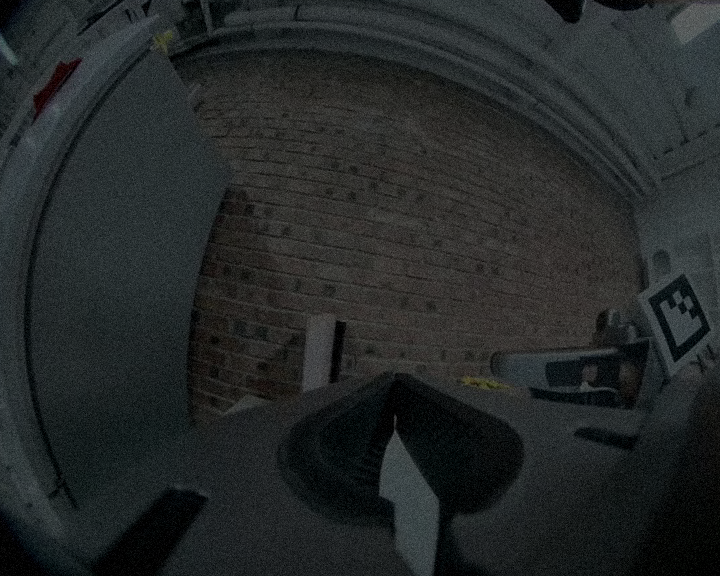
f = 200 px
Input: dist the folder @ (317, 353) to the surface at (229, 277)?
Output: 47.0 cm
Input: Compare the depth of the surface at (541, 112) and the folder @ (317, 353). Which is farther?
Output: the surface at (541, 112)
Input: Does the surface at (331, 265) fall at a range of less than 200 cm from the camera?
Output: yes
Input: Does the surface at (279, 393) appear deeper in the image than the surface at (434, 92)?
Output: no
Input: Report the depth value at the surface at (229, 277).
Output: 65.2 cm
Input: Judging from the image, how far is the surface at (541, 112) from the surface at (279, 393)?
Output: 225.1 cm
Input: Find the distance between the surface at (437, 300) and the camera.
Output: 69.4 cm
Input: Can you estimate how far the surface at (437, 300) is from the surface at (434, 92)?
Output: 112.2 cm
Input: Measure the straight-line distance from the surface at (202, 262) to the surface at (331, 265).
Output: 47.9 cm
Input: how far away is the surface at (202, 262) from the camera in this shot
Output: 64.7 cm
